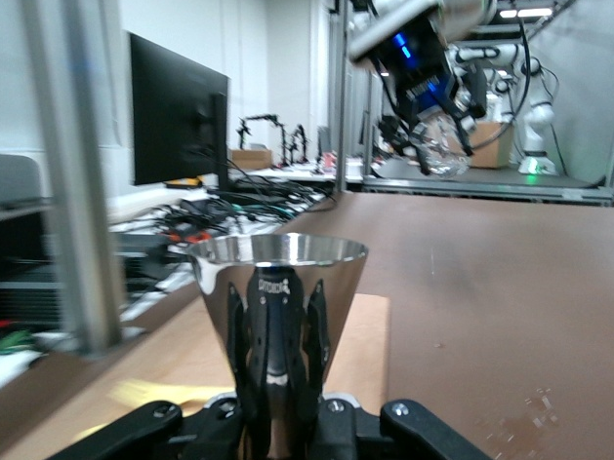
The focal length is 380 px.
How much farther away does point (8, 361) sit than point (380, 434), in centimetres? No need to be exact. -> The gap is 27 cm.
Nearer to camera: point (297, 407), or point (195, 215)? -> Point (297, 407) is closer.
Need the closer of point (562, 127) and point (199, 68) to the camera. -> Point (199, 68) is nearer the lens.
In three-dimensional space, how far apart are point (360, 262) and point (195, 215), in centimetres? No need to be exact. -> I get 79 cm.
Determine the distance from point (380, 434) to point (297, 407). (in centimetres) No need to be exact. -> My estimate is 3 cm.
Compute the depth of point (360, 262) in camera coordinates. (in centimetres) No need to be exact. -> I'd estimate 10 cm.
